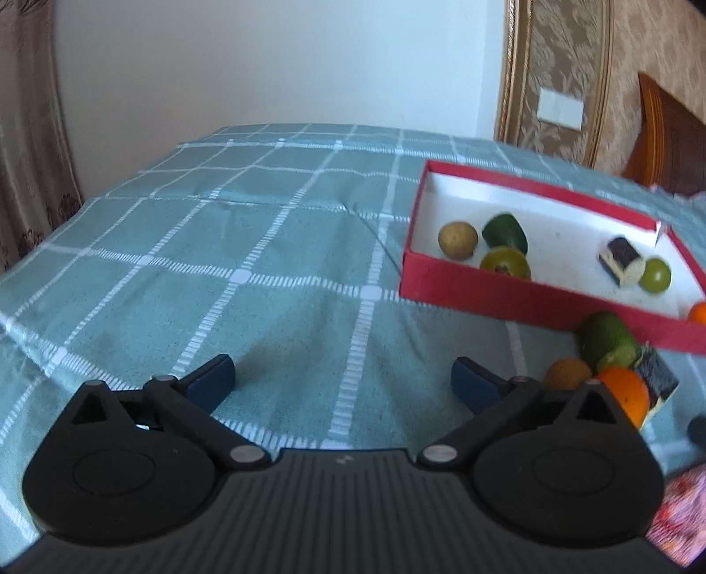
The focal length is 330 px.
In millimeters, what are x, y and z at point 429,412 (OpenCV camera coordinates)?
(39, 60, 137)

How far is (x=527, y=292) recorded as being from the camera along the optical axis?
163 mm

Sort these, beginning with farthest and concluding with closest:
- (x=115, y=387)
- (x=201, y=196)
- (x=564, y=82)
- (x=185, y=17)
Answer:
(x=564, y=82) → (x=185, y=17) → (x=201, y=196) → (x=115, y=387)

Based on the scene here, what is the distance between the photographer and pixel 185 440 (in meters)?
0.06

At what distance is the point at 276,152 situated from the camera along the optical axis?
0.44 metres

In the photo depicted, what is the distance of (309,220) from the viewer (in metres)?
0.27

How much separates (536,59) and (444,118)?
0.32m

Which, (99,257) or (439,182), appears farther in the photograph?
(439,182)

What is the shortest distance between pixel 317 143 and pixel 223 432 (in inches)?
18.46

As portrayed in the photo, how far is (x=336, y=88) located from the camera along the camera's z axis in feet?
2.37

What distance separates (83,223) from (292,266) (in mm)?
276

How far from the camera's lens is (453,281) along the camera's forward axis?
0.577ft

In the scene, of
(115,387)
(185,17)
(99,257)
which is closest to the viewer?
(115,387)

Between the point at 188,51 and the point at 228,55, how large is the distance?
112mm

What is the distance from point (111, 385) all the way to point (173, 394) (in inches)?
3.73

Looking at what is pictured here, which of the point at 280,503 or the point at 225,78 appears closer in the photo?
the point at 280,503

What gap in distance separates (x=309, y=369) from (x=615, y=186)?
0.66 meters

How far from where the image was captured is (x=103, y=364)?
146 mm

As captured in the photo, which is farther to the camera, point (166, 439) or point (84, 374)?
point (84, 374)

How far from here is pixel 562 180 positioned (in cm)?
41.6

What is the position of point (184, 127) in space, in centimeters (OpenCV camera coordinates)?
(-42.3, -40.3, 73.3)

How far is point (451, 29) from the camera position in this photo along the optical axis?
24.74 inches

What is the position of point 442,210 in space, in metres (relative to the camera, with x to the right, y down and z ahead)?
(0.092, -0.064, 0.293)
